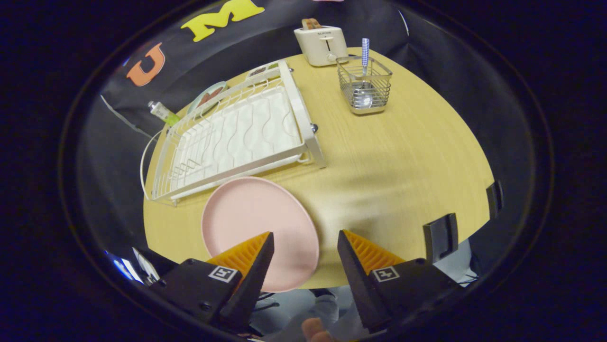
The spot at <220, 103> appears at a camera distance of three hundred ninety-one millimetres.
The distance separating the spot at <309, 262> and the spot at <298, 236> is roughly forty-two millimetres.
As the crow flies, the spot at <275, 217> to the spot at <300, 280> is one hundred five millimetres.
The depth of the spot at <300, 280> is one hundred forty-six millimetres.
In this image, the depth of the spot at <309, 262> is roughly one hundred sixty-one millimetres.
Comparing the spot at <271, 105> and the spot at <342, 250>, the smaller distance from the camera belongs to the spot at <342, 250>.
